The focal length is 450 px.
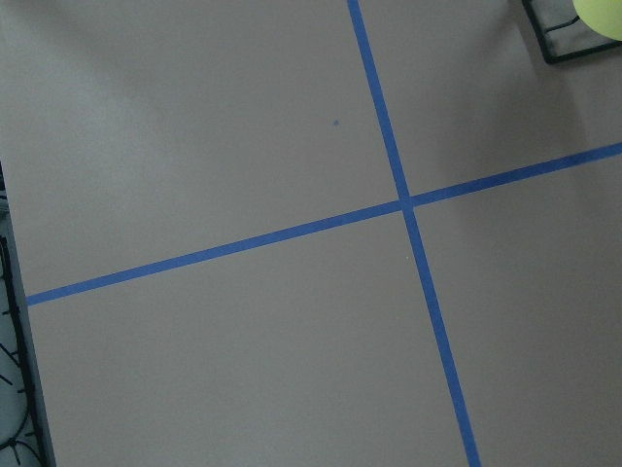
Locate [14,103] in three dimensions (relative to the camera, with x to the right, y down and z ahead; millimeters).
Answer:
(-324, -144, 490)

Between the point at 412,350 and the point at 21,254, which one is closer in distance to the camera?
the point at 412,350

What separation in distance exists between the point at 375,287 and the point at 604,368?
0.676 feet

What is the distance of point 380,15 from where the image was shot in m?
0.43

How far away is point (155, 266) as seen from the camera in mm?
454

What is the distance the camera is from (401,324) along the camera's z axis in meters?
0.41

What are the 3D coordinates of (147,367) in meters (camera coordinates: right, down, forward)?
(-0.163, 0.132, 0.450)

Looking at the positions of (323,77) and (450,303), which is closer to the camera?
(450,303)

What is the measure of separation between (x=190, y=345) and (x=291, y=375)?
0.10m

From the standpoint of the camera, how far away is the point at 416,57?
42.4 cm

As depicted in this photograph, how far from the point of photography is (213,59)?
456 mm

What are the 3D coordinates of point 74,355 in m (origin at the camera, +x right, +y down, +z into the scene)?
(-0.243, 0.123, 0.463)

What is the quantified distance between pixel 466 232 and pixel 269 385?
23.3 cm

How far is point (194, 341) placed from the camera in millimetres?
444

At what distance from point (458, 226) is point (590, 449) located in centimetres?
22.0

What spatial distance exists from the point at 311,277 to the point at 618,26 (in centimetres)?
30.4

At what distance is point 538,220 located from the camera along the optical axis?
40.0cm

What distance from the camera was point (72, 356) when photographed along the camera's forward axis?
46.3 centimetres

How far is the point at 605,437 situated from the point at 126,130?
1.742 feet

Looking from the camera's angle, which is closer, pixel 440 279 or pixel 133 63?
pixel 440 279

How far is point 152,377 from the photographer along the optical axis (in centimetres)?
44.9
